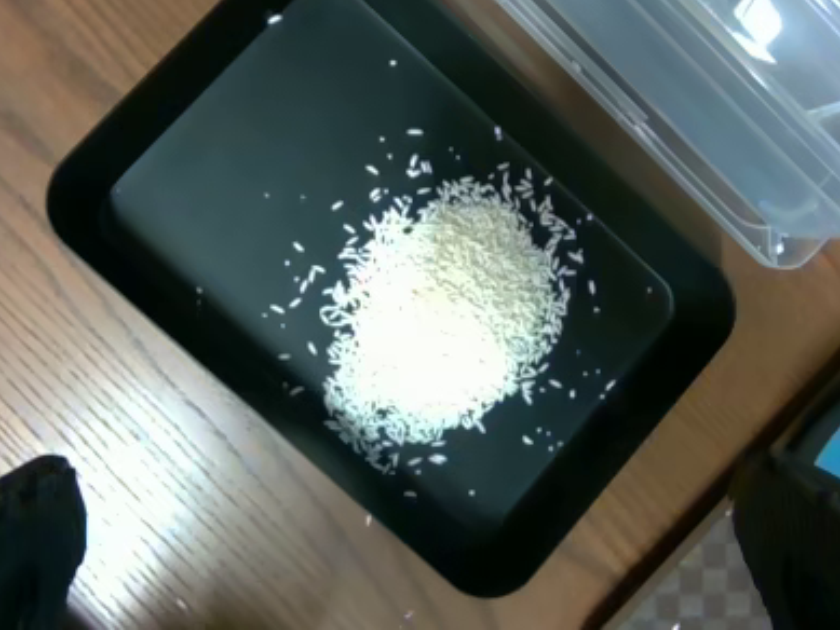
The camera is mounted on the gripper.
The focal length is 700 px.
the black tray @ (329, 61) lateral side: Left
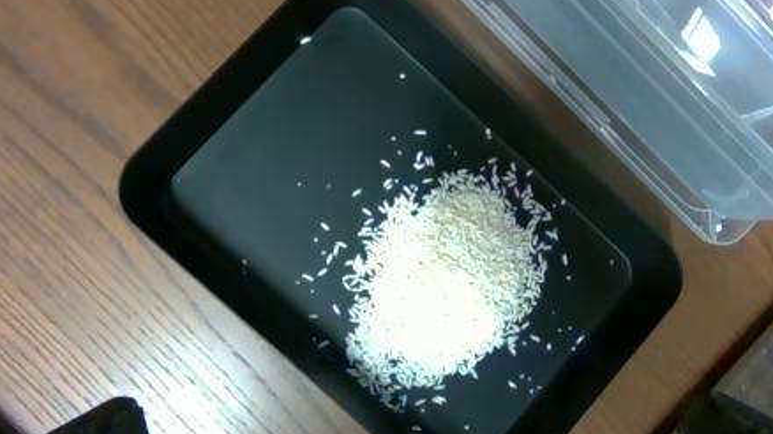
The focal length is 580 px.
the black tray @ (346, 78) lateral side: Left
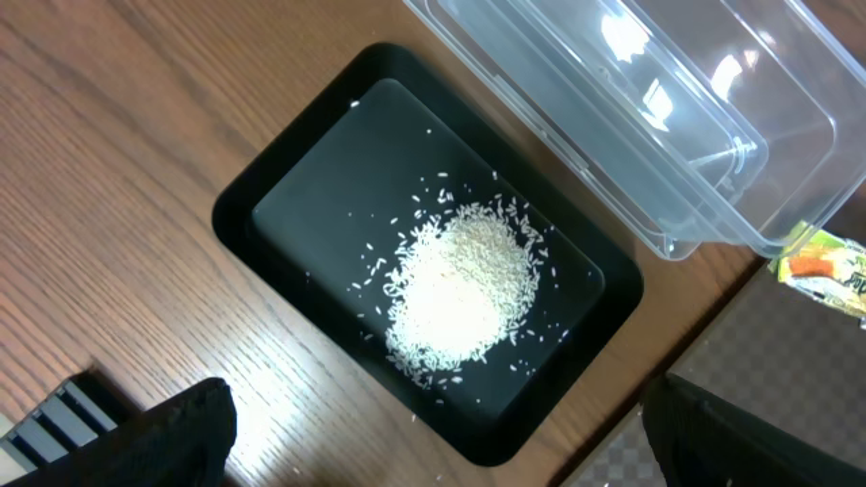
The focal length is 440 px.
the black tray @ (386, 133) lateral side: Left
